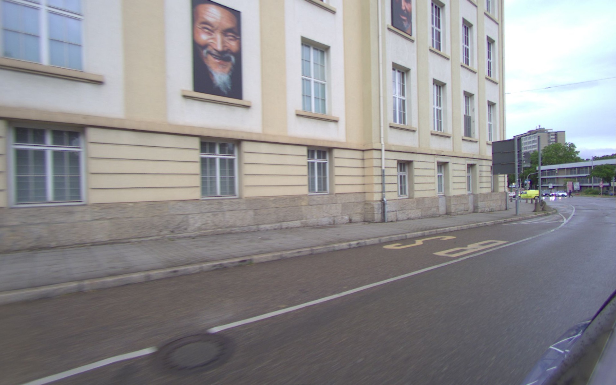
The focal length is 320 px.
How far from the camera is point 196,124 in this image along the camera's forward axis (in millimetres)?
10236

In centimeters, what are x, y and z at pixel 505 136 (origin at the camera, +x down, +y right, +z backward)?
(-400, 1605, -2538)

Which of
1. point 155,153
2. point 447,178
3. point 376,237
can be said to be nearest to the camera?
point 155,153

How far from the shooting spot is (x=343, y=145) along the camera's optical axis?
14305 mm

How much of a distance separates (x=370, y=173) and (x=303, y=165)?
12.4ft

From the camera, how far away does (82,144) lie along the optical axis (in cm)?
846

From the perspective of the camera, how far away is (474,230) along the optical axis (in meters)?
12.8

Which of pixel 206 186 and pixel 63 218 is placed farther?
pixel 206 186

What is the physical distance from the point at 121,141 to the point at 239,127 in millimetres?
3734

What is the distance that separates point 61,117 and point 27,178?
1.72 m

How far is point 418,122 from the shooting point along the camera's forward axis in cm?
1748

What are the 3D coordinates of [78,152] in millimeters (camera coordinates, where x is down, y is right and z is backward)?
(-930, -6038, -8546)

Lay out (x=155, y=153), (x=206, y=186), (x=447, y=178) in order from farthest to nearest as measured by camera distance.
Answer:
(x=447, y=178) > (x=206, y=186) > (x=155, y=153)

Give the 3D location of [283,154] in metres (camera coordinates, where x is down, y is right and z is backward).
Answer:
(-1.26, -0.80, -12.23)

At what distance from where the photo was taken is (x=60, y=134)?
330 inches

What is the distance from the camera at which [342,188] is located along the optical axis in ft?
47.1

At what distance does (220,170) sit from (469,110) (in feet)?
62.3

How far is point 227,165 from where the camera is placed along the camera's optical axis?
1146 cm

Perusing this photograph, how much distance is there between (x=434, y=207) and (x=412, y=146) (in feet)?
12.5

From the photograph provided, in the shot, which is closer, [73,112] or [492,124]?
[73,112]

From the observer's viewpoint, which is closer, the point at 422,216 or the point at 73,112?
the point at 73,112

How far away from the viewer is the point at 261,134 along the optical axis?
11.6 m

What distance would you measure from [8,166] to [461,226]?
1533 centimetres
